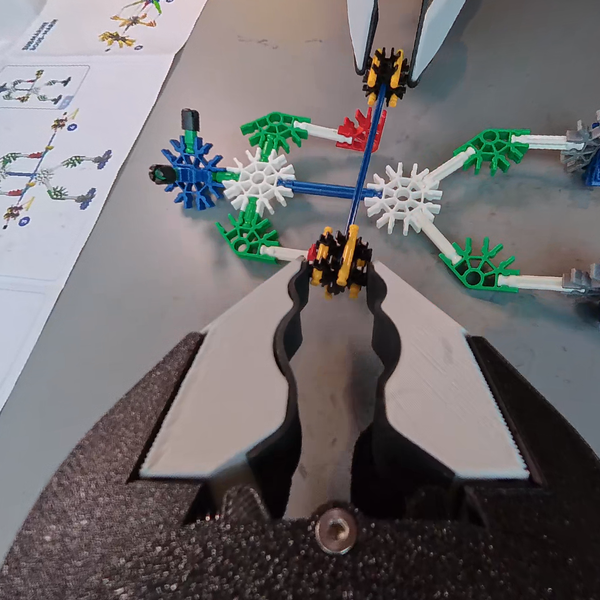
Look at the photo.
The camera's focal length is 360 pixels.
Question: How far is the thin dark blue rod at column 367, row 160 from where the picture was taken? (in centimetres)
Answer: 17.5 centimetres.

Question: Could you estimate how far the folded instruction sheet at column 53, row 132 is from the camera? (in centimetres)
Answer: Roughly 26.6 centimetres.

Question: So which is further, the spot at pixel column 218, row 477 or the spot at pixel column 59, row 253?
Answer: The spot at pixel column 59, row 253.

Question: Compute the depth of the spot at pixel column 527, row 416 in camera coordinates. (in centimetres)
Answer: About 6.9 centimetres from the camera.

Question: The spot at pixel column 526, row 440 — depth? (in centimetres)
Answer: I'd say 6.4 centimetres.

